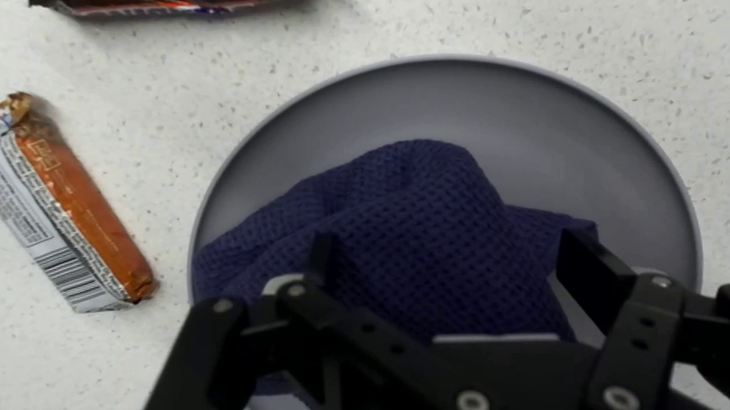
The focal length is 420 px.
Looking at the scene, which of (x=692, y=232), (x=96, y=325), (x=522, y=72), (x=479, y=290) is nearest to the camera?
(x=479, y=290)

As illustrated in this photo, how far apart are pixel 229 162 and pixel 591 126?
167 millimetres

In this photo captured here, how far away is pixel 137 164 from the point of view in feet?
0.716

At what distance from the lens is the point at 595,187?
0.666ft

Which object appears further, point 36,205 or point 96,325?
point 96,325

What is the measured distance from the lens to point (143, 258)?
23.7 centimetres

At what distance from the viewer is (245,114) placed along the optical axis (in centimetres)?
20.5

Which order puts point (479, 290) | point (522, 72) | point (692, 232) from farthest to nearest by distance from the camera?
point (692, 232), point (522, 72), point (479, 290)

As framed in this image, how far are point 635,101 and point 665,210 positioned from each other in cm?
5.4

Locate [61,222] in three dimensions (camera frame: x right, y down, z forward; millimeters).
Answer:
(-150, 11, 204)

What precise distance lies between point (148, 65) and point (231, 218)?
0.083 metres

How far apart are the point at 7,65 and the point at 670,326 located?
0.282 meters

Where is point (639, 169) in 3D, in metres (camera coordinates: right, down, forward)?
(0.126, -0.014, 0.194)

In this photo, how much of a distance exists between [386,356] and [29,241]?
21.6 cm

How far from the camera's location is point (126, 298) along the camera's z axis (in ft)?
0.736

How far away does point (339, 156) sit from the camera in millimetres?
206

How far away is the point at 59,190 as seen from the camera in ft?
0.661

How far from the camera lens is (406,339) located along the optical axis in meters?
0.085

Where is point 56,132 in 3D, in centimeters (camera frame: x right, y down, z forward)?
(-15.8, -3.4, 21.1)

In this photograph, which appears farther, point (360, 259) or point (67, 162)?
point (67, 162)

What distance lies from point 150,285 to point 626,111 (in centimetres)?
26.3

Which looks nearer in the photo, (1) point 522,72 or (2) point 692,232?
(1) point 522,72

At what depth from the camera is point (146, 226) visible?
0.760ft
